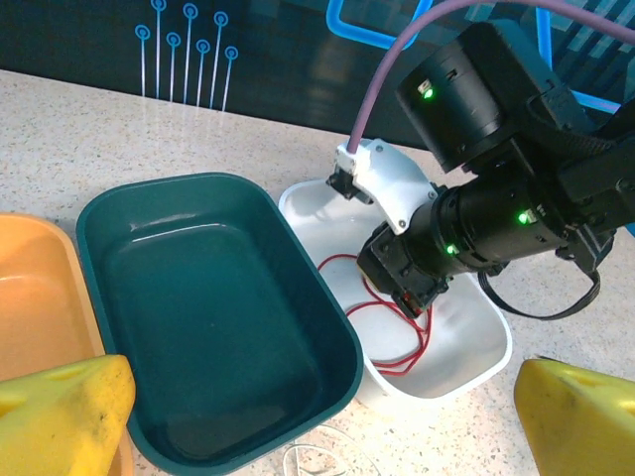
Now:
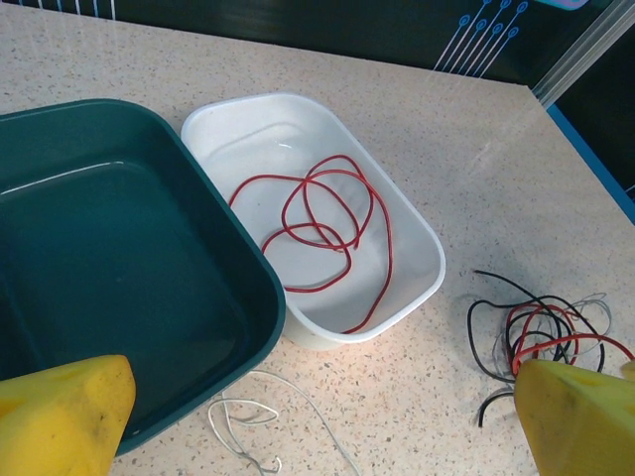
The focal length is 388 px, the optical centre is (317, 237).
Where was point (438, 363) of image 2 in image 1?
[502, 446]
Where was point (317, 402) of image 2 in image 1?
[382, 466]
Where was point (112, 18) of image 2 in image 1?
[222, 110]
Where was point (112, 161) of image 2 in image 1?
[215, 223]
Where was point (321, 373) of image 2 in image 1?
[386, 438]
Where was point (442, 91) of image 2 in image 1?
hidden
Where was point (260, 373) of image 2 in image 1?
[329, 429]
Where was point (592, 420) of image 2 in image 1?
on the gripper
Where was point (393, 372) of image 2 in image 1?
[457, 448]
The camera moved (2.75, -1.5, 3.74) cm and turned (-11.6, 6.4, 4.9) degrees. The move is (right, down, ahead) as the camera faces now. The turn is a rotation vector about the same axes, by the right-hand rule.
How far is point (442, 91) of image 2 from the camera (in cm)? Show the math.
In image 1: hidden, so can't triangulate
Depth by eye ~ 63.4 cm
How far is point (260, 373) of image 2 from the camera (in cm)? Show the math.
In image 1: (329, 429)
Lens distortion: small
Without the rotation = (329, 429) rotated by (11.6, -6.4, -4.9) degrees = (298, 339)
Shift in x = 298 - 260 = 38 px
Pixels from centre = 298 - 317 = -19 px
Depth = (focal length * move right - pixels from centre * move ahead) / shift = (388 * 2.75 - (-19) * 3.74) / 38 = (1067 - (-71.06)) / 38 = 1138.06 / 38 = 29.9 cm
